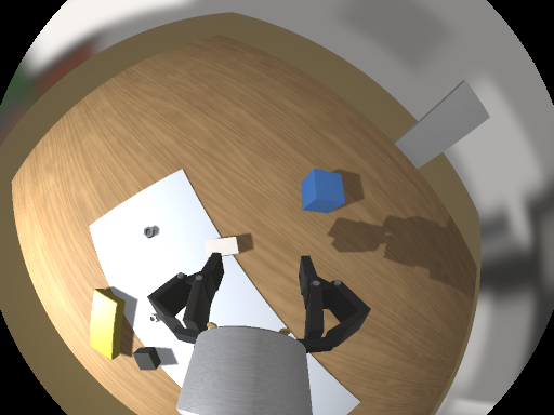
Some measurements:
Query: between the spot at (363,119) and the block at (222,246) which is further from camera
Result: The spot at (363,119) is further.
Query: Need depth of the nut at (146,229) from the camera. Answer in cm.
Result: Close to 23.5 cm.
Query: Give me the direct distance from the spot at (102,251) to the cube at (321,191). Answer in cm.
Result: Somewhere around 38.7 cm.
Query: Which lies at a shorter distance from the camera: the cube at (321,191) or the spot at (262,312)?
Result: The spot at (262,312), by the look of it.
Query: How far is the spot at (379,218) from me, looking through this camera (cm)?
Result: It's about 38.4 cm away.
